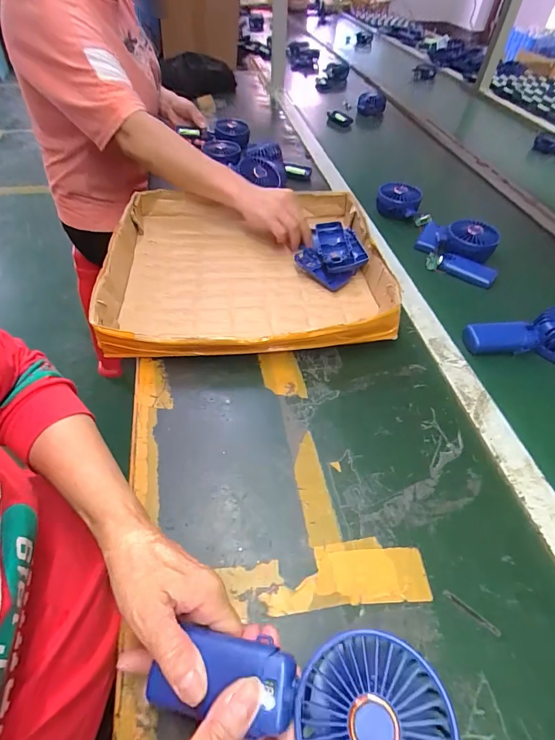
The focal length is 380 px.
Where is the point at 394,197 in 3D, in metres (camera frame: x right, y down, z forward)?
(0.231, -0.341, 0.747)

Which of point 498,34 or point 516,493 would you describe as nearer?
point 516,493

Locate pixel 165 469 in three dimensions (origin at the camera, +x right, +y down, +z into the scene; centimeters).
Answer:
(-11.9, 10.6, 40.3)

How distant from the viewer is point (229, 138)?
879mm

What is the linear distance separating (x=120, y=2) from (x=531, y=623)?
3.938ft

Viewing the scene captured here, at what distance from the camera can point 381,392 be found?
48.5 centimetres

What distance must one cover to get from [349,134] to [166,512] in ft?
3.841

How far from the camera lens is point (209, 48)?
5.056 feet

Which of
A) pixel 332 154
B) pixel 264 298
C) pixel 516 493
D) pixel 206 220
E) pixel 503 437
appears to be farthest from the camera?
pixel 332 154

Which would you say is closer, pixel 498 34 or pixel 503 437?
pixel 503 437

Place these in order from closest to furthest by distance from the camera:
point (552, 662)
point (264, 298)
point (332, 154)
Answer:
point (552, 662) < point (264, 298) < point (332, 154)

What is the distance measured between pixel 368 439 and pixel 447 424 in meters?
0.104

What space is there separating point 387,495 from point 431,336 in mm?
261

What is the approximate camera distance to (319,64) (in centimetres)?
137.0

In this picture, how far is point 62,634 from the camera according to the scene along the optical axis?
1.000 feet

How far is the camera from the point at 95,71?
58.8 centimetres

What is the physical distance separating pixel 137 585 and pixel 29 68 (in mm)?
832

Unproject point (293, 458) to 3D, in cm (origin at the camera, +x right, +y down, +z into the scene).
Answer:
(1.8, 10.0, 42.4)

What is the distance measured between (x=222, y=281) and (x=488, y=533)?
0.483 meters

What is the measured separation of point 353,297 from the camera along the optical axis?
0.591 m

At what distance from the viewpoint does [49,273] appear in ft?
5.967

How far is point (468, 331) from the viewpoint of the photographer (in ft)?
1.720
